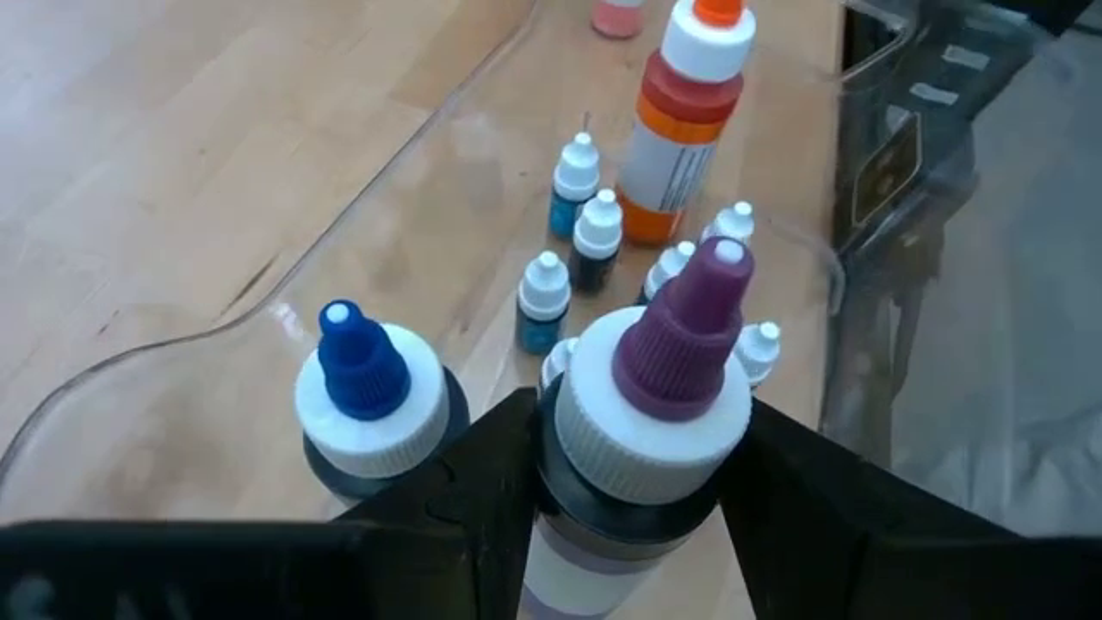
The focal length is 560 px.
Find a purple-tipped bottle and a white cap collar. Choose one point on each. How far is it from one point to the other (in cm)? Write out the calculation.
Purple-tipped bottle: at (663, 372), depth ≈ 7.5 cm
White cap collar: at (593, 429), depth ≈ 7.8 cm
Gap in the image plane ≈ 1.2 cm
Depth gap = 7.8 - 7.5 = 0.3 cm
Total distance = √(gap in the image plane² + depth gap²) = √(1.2² + 0.3²) = 1.2 cm
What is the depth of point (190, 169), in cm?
23.9
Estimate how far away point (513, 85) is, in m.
0.293
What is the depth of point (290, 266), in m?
0.220
